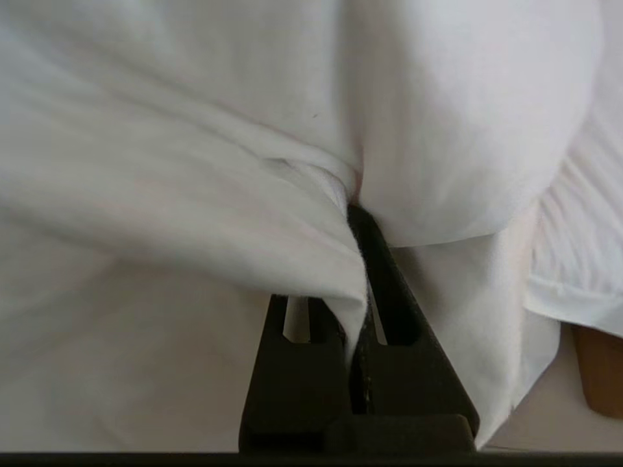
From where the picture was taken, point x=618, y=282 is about fifty-three centimetres away.
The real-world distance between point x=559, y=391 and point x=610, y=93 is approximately fifty-three centimetres.
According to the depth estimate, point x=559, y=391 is seventy-eight centimetres from the camera.
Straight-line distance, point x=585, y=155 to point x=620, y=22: twenty-nine centimetres.
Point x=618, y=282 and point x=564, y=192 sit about thirteen centimetres from each other.
